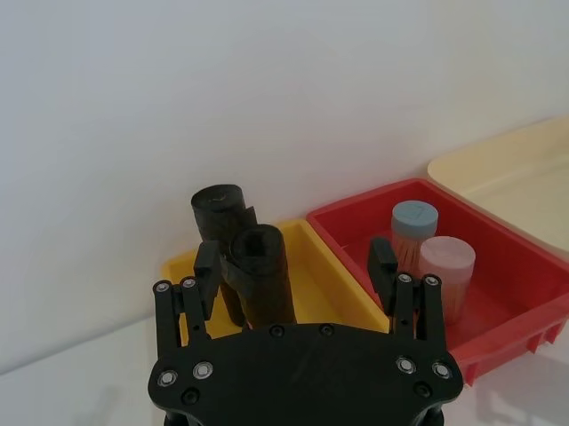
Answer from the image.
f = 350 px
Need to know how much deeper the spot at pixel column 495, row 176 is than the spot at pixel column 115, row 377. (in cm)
20.0cm
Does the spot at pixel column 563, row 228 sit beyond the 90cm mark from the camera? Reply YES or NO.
NO
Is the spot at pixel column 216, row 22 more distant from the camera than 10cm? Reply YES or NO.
YES
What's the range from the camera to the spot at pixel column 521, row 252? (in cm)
36.1cm
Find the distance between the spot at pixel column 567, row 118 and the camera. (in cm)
57.9cm
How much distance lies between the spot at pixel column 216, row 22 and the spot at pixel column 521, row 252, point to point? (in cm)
37.7cm
